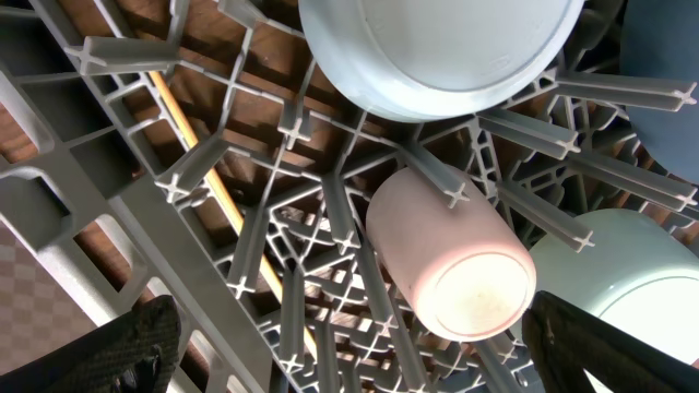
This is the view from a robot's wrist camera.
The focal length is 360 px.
Could you estimate how far the wooden stick at (232, 212) is from the fingertips of the gripper? In metres, please. 0.152 m.
How far does the arm still need to advance before the fingertips are even with the pink cup at (454, 257)? In metres, please. 0.054 m.
lateral offset of the pink cup at (454, 257) from the gripper fingers? In metres, please. 0.045 m to the right.
